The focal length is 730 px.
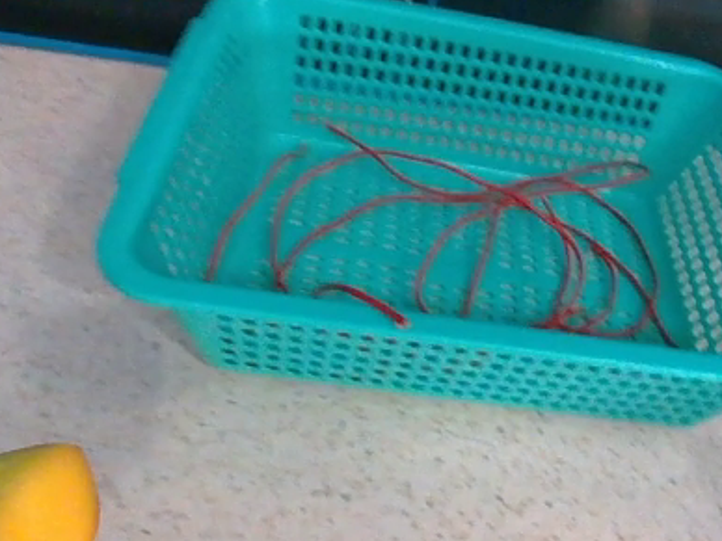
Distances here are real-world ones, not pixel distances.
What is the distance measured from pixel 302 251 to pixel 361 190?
7.0cm

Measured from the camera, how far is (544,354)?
30.6 centimetres

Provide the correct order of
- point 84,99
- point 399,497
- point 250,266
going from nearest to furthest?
1. point 399,497
2. point 250,266
3. point 84,99

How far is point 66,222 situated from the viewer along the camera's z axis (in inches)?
17.59

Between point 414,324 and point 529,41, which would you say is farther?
point 529,41

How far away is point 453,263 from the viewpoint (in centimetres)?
45.6

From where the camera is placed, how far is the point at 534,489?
36.9cm

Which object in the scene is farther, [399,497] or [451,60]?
[451,60]

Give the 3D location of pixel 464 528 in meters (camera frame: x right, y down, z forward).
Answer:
(0.050, 0.124, 0.353)

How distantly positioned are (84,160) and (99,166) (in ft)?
0.036

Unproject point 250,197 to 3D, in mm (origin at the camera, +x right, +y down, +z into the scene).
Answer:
(-68, -46, 462)

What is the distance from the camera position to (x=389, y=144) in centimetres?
51.7

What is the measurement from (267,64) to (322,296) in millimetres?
169

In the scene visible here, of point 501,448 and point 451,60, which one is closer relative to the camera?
point 501,448

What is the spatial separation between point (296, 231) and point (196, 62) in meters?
0.119

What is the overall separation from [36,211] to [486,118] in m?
0.296

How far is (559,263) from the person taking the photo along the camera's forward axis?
1.534 ft

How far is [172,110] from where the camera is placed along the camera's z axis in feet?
1.196

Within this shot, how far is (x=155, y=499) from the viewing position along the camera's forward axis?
349 millimetres

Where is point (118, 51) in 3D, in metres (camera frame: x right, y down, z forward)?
(-0.188, -0.171, 0.575)

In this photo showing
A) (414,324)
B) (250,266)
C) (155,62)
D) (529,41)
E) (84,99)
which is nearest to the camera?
(414,324)

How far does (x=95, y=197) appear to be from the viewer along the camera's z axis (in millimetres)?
463

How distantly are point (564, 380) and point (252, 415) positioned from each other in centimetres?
15.8
